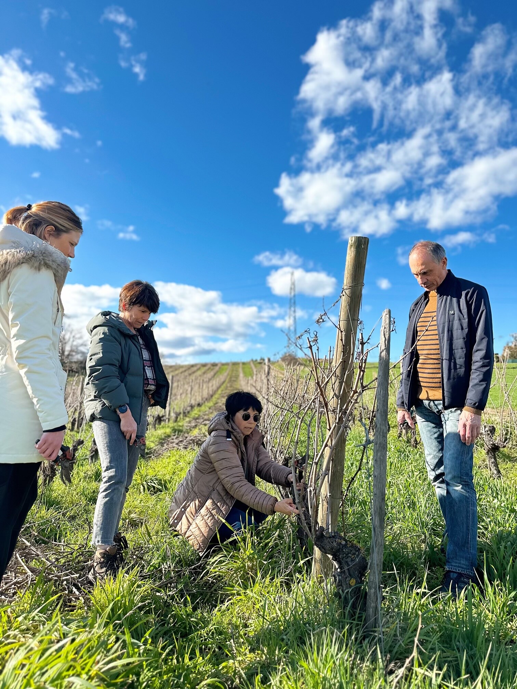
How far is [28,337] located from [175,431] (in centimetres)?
915

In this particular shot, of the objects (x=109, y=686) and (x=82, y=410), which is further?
(x=82, y=410)

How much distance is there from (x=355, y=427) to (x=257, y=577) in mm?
5466

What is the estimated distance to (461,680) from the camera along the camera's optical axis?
162 centimetres

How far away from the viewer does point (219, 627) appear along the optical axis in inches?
81.0

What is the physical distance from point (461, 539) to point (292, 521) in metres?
1.04

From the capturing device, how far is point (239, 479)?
2551 mm

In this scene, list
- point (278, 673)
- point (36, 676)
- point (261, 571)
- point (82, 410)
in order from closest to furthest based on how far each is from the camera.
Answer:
1. point (36, 676)
2. point (278, 673)
3. point (261, 571)
4. point (82, 410)

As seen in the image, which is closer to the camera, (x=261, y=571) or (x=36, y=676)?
(x=36, y=676)

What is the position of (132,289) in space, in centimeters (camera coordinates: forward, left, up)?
(285, 87, 38)

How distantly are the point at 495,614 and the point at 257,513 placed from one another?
143 cm

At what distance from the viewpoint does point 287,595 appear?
213 cm

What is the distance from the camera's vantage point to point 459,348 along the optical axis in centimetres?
256

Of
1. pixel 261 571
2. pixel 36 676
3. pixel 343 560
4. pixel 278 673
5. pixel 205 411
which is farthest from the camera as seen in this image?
pixel 205 411

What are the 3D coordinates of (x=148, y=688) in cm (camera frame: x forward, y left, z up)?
(151, 40, -125)

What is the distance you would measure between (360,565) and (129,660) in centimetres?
116

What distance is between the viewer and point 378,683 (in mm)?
1485

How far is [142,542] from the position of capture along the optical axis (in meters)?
2.96

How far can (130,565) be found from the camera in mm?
2607

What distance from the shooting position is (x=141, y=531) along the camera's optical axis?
10.2 ft

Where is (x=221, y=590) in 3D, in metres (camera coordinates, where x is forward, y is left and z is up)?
(2.48, 0.22, -1.47)

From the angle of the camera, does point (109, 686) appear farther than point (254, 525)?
No

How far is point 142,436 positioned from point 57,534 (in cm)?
125
